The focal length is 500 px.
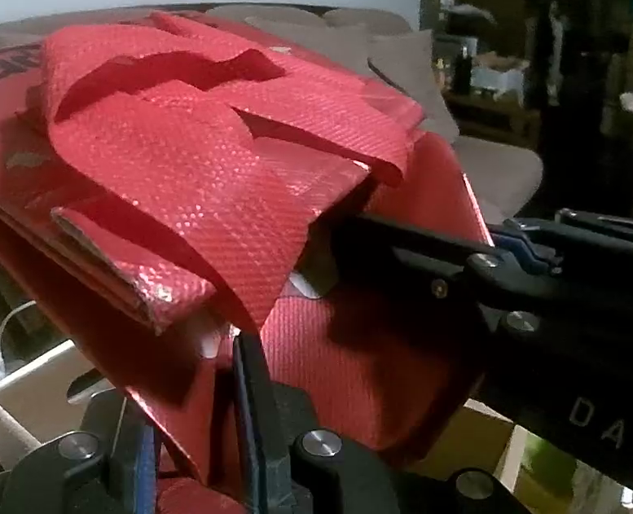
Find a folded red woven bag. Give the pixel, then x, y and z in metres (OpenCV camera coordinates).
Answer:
(183, 184), at (-0.021, -0.012, 0.077)

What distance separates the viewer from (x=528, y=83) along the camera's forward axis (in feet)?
8.358

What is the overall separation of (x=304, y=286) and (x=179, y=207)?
7.5 cm

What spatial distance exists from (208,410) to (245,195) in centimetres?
4.7

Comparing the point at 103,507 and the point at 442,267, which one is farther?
the point at 442,267

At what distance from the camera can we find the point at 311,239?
145 millimetres

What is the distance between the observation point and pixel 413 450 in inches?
4.79

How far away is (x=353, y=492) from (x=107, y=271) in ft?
0.170

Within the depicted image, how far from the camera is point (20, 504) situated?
0.193ft

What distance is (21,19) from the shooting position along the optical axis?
950 mm

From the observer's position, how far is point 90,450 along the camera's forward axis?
7.5 cm

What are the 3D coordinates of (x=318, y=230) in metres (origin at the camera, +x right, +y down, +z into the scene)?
(0.001, -0.008, 0.145)

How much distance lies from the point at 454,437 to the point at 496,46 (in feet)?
8.654

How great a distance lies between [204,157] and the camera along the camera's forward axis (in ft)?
0.271

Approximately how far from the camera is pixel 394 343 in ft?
0.450

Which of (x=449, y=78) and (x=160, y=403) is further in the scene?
(x=449, y=78)

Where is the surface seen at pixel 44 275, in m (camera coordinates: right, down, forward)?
(-0.050, 0.004, 0.084)

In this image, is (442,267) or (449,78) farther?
(449,78)
